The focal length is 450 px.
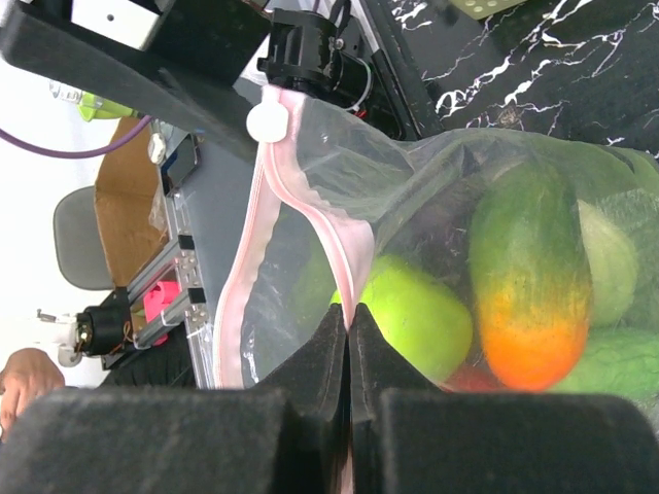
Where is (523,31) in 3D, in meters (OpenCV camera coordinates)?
(0.188, -0.208, 0.420)

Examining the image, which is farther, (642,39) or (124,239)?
(124,239)

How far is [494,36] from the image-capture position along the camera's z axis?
442mm

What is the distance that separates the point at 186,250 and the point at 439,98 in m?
0.567

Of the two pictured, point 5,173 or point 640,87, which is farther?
point 5,173

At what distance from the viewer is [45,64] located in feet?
0.567

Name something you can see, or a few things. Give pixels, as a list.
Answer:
- zip-top bag (401, 175)

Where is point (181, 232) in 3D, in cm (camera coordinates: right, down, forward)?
(-29.0, -2.9, 89.6)

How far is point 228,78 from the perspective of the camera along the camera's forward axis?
0.231 metres

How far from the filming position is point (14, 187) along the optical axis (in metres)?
1.739

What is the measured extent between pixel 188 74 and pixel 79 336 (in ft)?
3.038

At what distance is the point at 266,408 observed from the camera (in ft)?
0.116

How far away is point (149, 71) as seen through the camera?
0.188 meters

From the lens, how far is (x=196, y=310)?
0.825m

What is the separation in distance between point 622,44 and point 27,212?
1.916 m

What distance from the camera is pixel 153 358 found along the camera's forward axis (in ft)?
3.305

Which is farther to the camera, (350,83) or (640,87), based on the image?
(350,83)

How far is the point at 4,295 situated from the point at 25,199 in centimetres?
36.5
